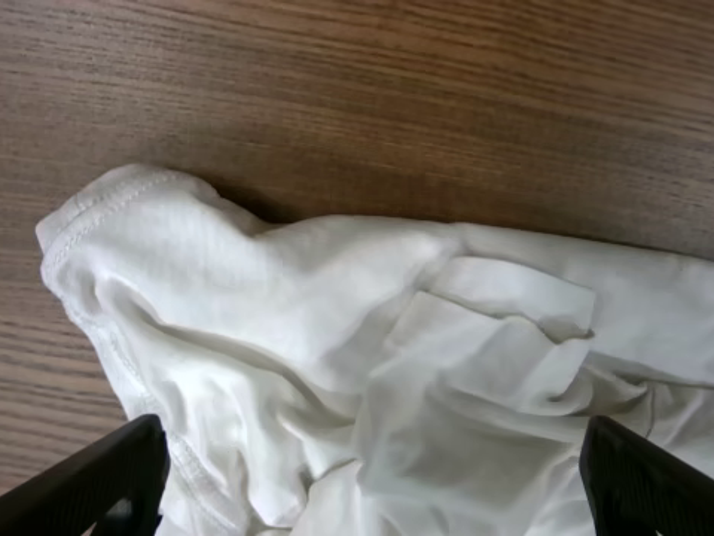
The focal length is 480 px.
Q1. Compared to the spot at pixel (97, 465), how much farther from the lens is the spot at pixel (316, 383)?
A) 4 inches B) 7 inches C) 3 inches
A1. A)

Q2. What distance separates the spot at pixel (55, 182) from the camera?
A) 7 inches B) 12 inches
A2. A)

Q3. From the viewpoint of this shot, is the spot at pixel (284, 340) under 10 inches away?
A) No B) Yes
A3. B)

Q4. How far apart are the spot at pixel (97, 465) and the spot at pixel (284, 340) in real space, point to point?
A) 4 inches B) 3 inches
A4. A)

